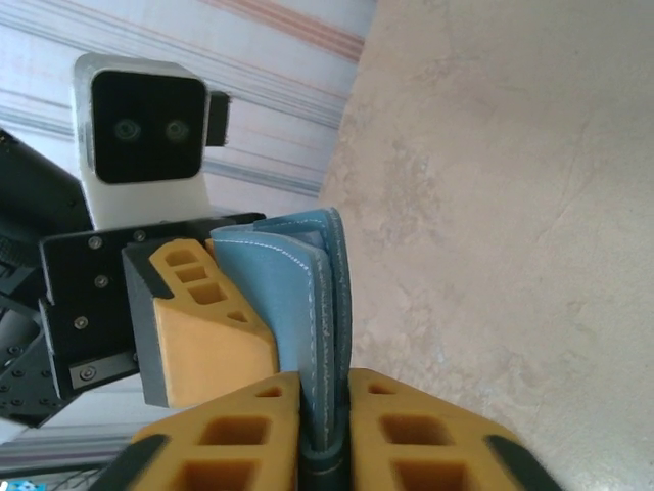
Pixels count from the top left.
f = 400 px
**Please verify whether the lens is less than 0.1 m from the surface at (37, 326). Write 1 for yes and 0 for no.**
0

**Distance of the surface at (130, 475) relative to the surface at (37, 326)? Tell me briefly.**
0.214 m or so.

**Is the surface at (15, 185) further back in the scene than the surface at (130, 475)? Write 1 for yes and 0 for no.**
1

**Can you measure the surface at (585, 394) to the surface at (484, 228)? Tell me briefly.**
Roughly 0.132 m in a straight line.

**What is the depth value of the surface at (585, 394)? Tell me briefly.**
Roughly 0.230 m.

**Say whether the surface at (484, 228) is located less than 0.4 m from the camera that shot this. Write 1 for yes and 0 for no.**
1

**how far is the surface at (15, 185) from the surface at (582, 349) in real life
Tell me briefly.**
About 0.314 m.

